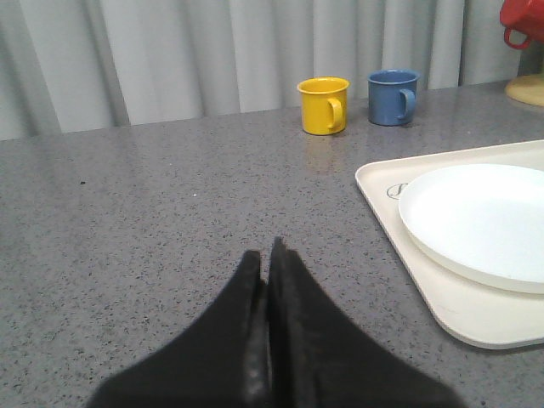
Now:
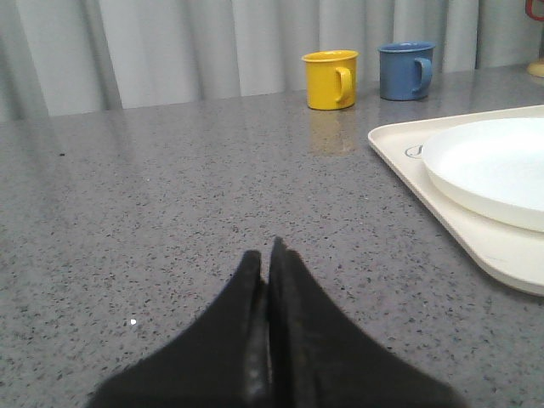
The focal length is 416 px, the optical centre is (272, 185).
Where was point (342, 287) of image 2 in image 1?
hidden
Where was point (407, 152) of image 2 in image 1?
[388, 192]
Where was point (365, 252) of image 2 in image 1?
[349, 300]
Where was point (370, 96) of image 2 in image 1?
[359, 118]
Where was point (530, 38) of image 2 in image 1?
[510, 58]
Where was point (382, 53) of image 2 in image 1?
[370, 82]
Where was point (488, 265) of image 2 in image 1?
[441, 320]
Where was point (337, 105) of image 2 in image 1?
[329, 131]
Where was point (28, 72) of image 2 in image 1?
[39, 89]
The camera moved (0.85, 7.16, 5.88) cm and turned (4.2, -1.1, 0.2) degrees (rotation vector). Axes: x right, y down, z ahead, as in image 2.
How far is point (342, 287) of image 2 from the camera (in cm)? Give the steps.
Match in image 1: hidden, so can't triangulate
Depth by eye ~ 23.3 cm
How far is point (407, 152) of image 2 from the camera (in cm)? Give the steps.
Match in image 1: (388, 192)
Lens distortion: small
Corrected for the turn = (388, 192) rotated by (-4.2, 1.1, -0.2) degrees = (397, 222)
Shift in y = 222 - 152 = 70 px
Pixels from centre = 222 - 185 = 37 px
Depth = (focal length * move down - pixels from centre * move ahead) / shift = (416 * 7.16 - 37 * 5.88) / 70 = (2978.56 - 217.56) / 70 = 2761 / 70 = 39.4 cm
